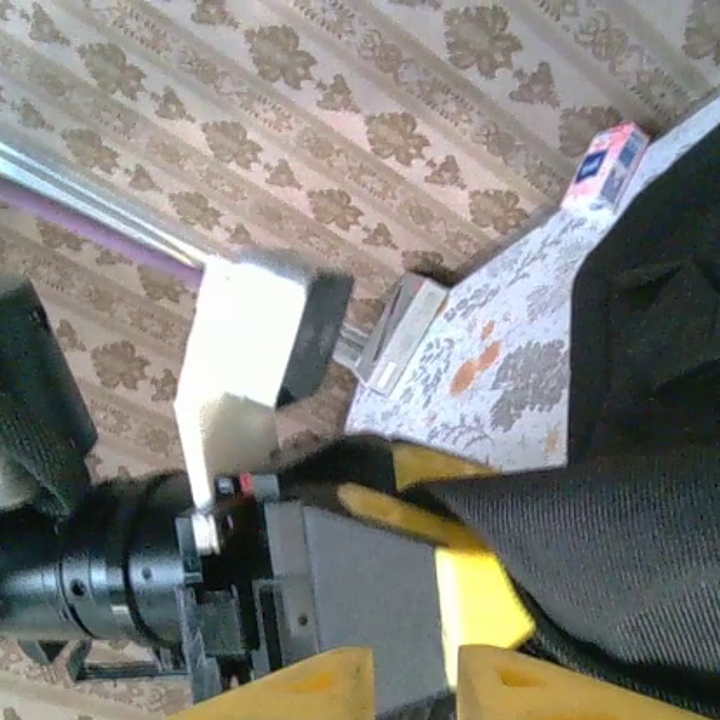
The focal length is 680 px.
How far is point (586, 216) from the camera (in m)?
0.608
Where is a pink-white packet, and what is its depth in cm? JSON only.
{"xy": [609, 166], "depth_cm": 57.3}
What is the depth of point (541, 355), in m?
0.582
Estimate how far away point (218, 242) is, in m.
0.917
